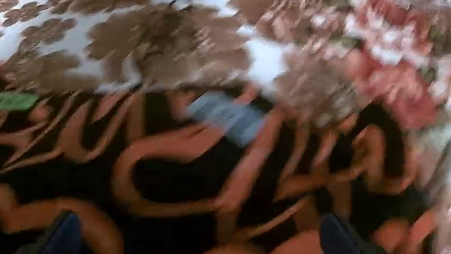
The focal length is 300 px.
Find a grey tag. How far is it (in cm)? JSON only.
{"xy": [226, 113], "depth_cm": 19.6}
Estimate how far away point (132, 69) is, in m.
0.338
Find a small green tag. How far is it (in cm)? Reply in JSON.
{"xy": [11, 101], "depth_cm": 22.8}
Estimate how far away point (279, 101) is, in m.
0.310
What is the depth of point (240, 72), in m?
0.333
